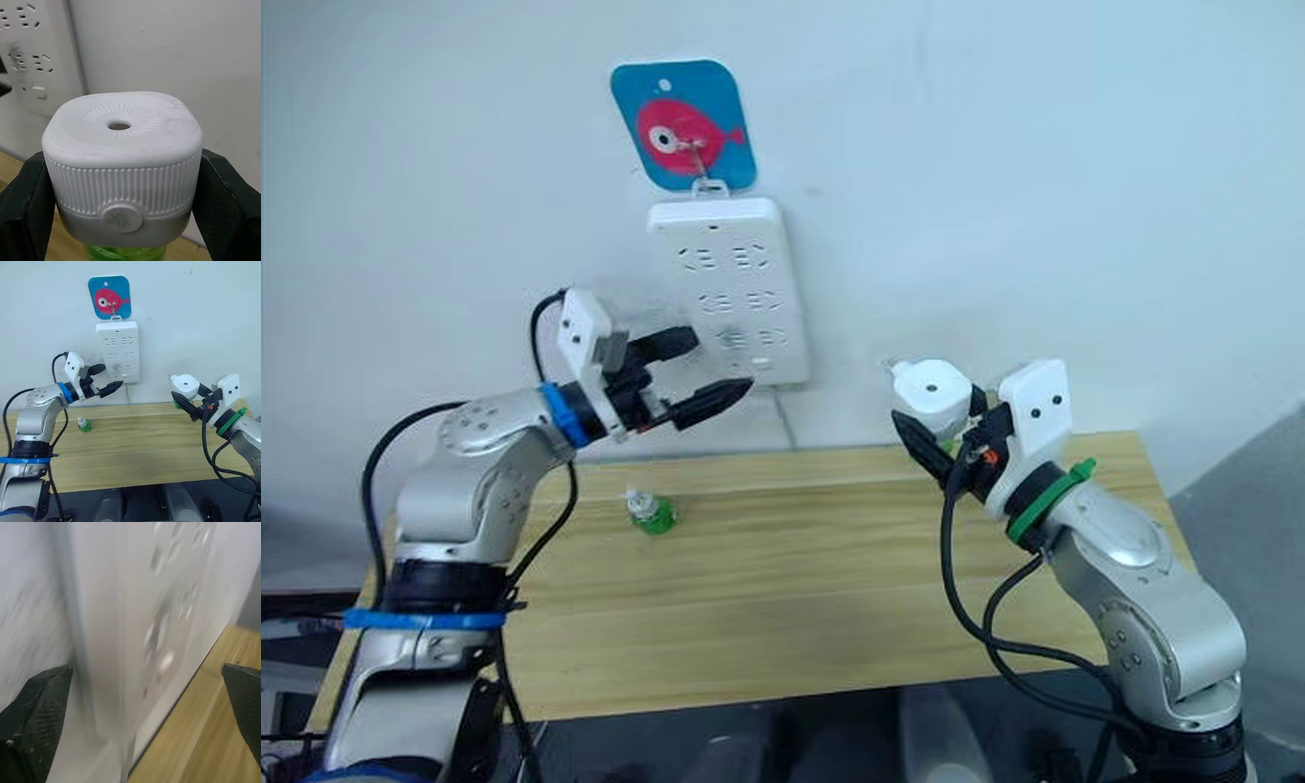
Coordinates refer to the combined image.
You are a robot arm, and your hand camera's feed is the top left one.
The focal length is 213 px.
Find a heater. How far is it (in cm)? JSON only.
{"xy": [121, 158], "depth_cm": 6.1}
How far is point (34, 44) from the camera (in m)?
0.22
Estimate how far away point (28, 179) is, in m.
0.07
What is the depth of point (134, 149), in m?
0.06
